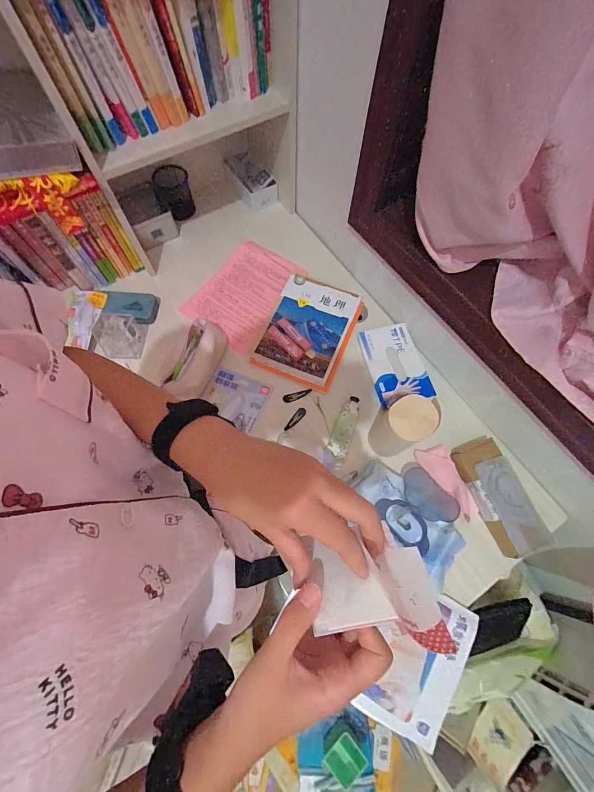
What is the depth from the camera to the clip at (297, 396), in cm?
73.1
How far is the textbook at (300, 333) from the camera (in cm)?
77.8
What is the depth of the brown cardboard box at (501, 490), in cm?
62.9
